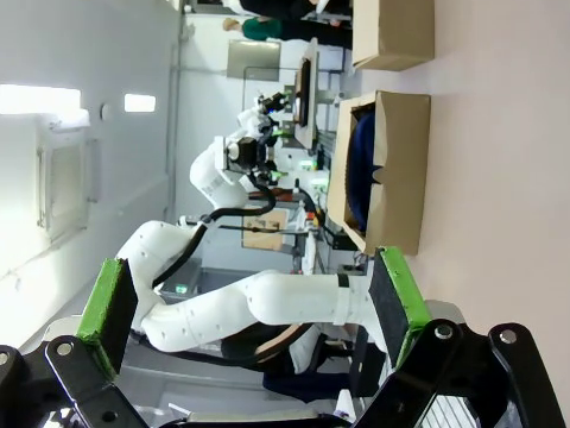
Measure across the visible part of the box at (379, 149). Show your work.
Physical size ≈ 23.7 cm
Endpoints: (370, 254), (385, 91)
Size in pixels = sqrt((385 - 370)^2 + (254 - 91)^2) = 164 px
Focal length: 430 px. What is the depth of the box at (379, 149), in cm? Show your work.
Depth = focal length * physical size / size in pixels = 430 * 23.7 / 164 = 62.1 cm
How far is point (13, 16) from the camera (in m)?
2.168
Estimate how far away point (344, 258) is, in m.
2.532
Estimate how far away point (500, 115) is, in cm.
37.8
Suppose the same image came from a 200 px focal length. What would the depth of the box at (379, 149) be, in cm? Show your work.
Depth = focal length * physical size / size in pixels = 200 * 23.7 / 164 = 28.9 cm
